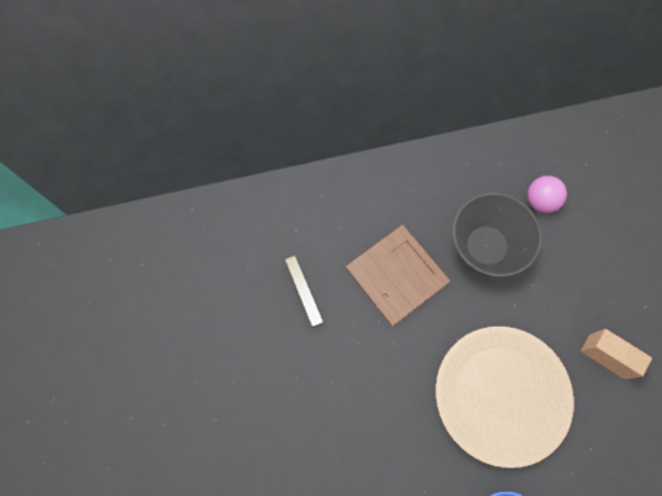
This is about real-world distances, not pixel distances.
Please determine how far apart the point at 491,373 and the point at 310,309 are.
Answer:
Roughly 21 cm
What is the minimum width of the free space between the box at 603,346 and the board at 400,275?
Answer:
Roughly 16 cm
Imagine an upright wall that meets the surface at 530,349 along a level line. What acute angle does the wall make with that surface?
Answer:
Roughly 62°
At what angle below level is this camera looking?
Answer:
Roughly 73°
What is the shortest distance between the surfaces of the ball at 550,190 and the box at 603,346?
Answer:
Roughly 14 cm
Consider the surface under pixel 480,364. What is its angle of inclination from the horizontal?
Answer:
Roughly 0°
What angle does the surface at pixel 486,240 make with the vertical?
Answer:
Roughly 90°
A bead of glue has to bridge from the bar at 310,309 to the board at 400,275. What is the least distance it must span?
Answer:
Roughly 5 cm
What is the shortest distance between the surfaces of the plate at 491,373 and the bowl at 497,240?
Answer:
Roughly 6 cm
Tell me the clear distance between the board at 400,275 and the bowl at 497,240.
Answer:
Roughly 3 cm
